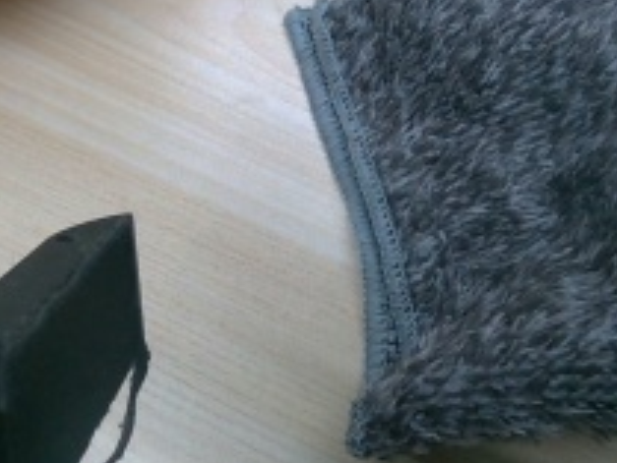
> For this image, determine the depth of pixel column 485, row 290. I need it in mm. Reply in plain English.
From where the picture was taken, pixel column 485, row 290 is about 144 millimeters away.
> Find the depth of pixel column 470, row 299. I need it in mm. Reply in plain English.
In camera coordinates, pixel column 470, row 299 has a depth of 144 millimeters.
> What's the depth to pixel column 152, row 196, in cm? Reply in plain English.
In this image, the depth of pixel column 152, row 196 is roughly 17.7 centimeters.
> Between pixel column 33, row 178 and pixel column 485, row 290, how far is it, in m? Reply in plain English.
From pixel column 485, row 290 to pixel column 33, row 178 it is 0.126 meters.
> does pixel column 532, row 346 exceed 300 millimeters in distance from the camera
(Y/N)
N.
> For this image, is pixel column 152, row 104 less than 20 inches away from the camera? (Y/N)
Y.
